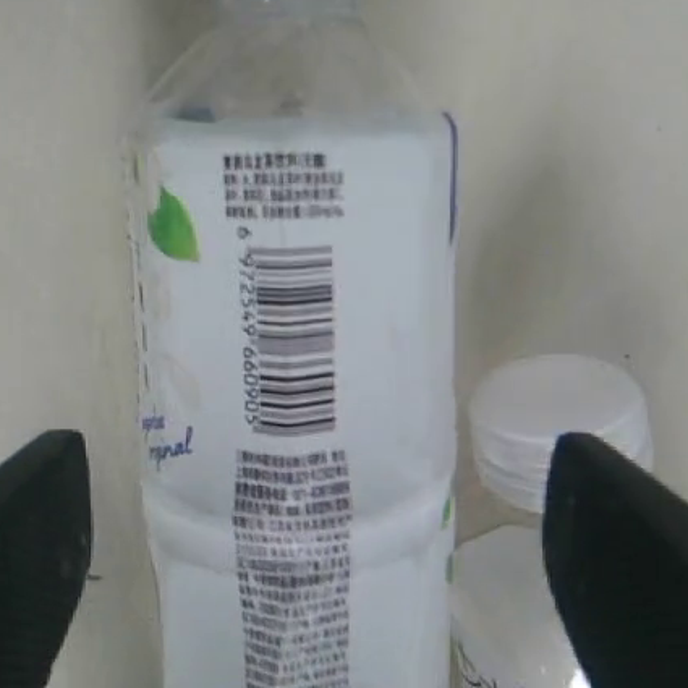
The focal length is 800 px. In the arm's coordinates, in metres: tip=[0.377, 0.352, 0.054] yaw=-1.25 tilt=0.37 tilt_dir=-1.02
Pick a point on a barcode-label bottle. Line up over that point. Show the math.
Barcode-label bottle: at (288, 399)
Where the gripper would land: (297, 451)
Error right in the image: about -0.001 m
Error up in the image: about 0.009 m
Image right, in the arm's axes = (cos(yaw), sin(yaw)) = (cos(-1.25), sin(-1.25)) = (0.315, -0.949)
Image up, in the arm's axes = (-sin(yaw), cos(yaw)) = (0.949, 0.315)
Move = error right * image right + error up * image up = -0.001 * (0.315, -0.949) + 0.009 * (0.949, 0.315) = (0.008, 0.004) m
New position = tip + move = (0.377, 0.352) + (0.008, 0.004) = (0.385, 0.356) m
Length of the move = sqrt(0.008^2 + 0.004^2) = 0.009 m
Lined up to begin with (within 0.02 m)? 0.009 < 0.02, so yes
